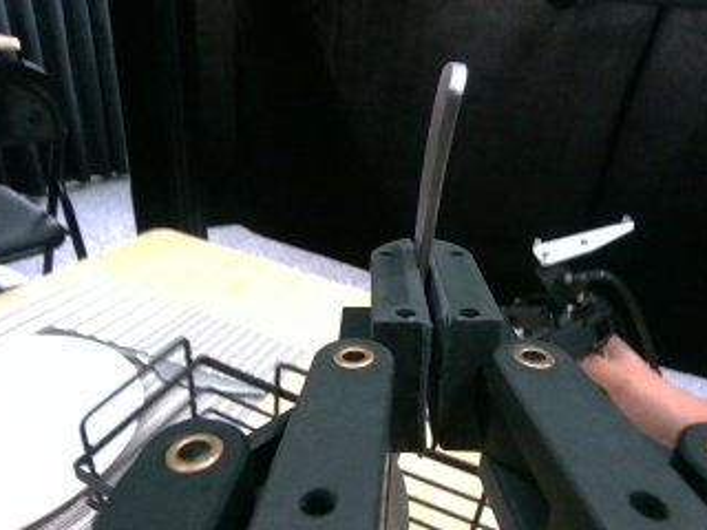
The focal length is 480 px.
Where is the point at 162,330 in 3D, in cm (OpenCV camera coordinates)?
(-19.1, 6.5, 48.4)

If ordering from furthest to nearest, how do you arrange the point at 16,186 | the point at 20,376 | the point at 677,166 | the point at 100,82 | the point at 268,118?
the point at 100,82, the point at 16,186, the point at 268,118, the point at 677,166, the point at 20,376

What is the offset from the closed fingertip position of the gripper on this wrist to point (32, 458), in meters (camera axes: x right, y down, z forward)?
(-0.237, 0.128, 0.224)

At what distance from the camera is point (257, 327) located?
504mm

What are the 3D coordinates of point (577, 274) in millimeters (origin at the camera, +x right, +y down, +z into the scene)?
(181, 8, 378)

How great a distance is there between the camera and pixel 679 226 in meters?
1.05

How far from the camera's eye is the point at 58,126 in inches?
37.12

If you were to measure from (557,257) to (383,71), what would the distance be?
0.98 m

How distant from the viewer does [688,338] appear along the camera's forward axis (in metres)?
1.14

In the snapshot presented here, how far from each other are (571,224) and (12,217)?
4.121ft

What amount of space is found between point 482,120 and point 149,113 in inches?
35.92

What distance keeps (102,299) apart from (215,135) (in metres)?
1.04

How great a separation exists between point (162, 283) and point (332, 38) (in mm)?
933

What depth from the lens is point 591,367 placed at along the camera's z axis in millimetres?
375

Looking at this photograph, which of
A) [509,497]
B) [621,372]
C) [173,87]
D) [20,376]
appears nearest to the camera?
[509,497]

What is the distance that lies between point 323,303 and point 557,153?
0.82 m

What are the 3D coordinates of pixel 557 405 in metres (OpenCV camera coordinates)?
(0.026, 0.018, 0.060)

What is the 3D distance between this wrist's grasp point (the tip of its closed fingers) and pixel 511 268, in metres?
1.21

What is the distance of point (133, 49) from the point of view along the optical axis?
1.26 meters

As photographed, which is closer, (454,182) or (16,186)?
(454,182)

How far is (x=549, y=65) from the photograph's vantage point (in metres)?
1.06

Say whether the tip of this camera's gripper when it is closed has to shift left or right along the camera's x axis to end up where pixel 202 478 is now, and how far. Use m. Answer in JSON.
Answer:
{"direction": "left", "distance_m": 0.031}

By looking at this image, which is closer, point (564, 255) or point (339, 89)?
point (564, 255)

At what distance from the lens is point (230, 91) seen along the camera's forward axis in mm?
1442

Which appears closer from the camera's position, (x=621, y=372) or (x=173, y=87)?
(x=621, y=372)

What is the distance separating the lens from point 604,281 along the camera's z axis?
366mm

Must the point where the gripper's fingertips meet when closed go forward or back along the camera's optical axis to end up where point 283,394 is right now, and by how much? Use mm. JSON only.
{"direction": "forward", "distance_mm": 127}
